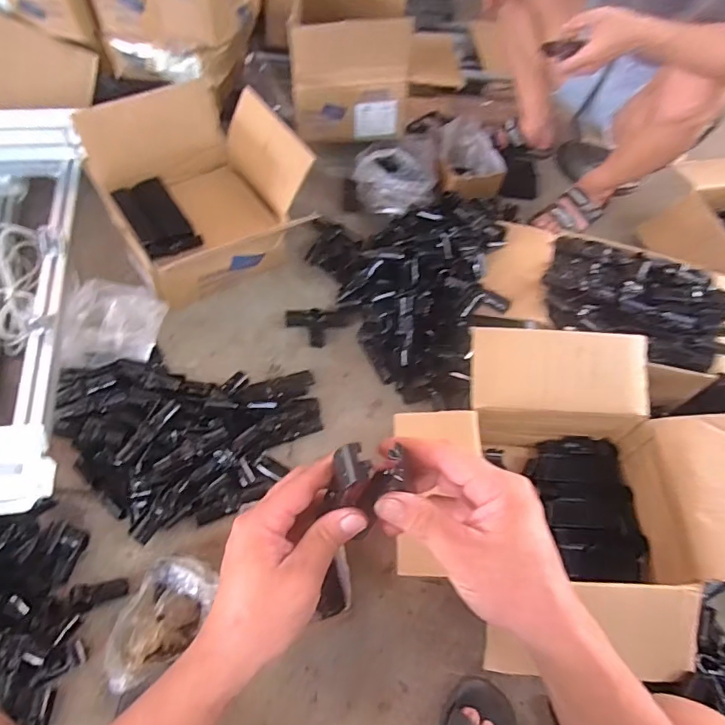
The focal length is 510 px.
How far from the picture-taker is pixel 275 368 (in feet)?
3.332

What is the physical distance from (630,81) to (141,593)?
61.18 inches

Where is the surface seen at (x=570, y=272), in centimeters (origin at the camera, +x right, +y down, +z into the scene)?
(40.3, -17.1, 104.8)

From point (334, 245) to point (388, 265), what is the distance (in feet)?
0.479

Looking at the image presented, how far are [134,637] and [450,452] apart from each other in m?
0.653

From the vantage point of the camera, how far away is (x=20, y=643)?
655 mm

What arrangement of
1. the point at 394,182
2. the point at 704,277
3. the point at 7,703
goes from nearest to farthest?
the point at 7,703 → the point at 704,277 → the point at 394,182

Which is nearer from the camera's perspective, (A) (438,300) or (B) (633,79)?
(A) (438,300)

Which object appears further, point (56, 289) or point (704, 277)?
point (704, 277)

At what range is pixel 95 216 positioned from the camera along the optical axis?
1.103 meters

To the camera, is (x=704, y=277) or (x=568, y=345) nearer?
(x=568, y=345)

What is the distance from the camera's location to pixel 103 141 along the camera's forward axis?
1059 millimetres

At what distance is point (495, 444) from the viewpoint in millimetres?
951

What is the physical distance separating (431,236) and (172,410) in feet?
2.052

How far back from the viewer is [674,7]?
3.726 feet

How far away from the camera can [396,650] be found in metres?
0.756

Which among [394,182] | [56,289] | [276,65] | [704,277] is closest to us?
[56,289]

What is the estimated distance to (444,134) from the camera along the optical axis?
138.1cm

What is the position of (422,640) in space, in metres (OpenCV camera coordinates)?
(0.093, 0.440, 0.779)

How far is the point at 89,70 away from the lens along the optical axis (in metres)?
1.237

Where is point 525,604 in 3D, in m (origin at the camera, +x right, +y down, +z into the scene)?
(0.095, 0.143, 0.296)

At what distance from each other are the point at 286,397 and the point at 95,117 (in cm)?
70.6

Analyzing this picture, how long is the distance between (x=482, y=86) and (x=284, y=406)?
1.378m
